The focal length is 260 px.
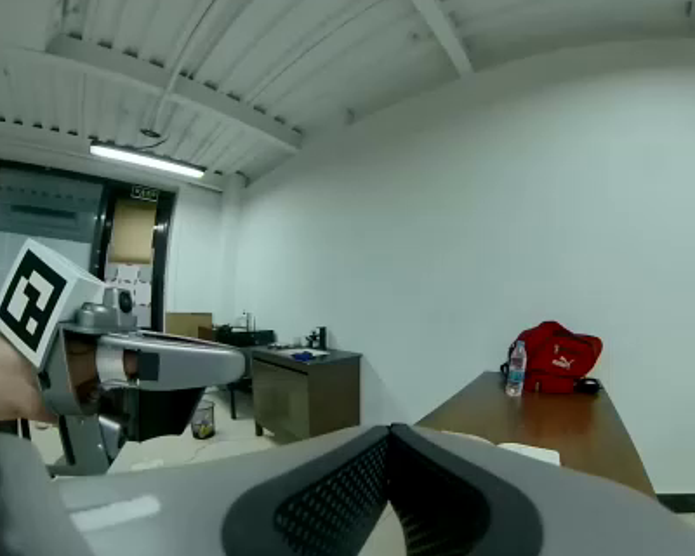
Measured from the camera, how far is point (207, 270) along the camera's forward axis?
3.616 metres

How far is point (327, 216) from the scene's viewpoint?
2.289m

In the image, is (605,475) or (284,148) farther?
(284,148)

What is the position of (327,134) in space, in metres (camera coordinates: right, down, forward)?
(-0.226, -1.412, 2.483)

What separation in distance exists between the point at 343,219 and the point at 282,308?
3.555ft

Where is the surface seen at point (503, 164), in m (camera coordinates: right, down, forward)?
(0.863, -0.676, 1.292)

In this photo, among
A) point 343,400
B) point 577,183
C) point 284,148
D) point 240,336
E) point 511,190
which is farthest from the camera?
point 284,148

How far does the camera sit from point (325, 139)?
248.4 cm

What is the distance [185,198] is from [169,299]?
139.6cm

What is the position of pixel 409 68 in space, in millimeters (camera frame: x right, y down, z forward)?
(411, -1627, 1725)

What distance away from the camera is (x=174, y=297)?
3.306 m

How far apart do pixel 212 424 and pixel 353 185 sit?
2.314 meters

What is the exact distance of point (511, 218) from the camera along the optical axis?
1.236m

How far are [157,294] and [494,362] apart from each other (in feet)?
13.335

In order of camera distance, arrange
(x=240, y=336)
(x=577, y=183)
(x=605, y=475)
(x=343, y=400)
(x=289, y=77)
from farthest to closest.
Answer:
(x=240, y=336), (x=289, y=77), (x=343, y=400), (x=577, y=183), (x=605, y=475)

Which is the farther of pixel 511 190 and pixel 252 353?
pixel 252 353

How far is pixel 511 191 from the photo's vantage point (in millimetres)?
1247

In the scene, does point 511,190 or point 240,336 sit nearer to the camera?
point 511,190

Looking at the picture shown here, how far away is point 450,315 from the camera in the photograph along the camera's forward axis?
1425 mm

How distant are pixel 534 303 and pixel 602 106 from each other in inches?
46.84

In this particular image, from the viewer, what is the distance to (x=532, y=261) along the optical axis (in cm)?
113.7

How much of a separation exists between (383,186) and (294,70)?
1249 millimetres

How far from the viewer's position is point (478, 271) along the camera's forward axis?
1.336 m
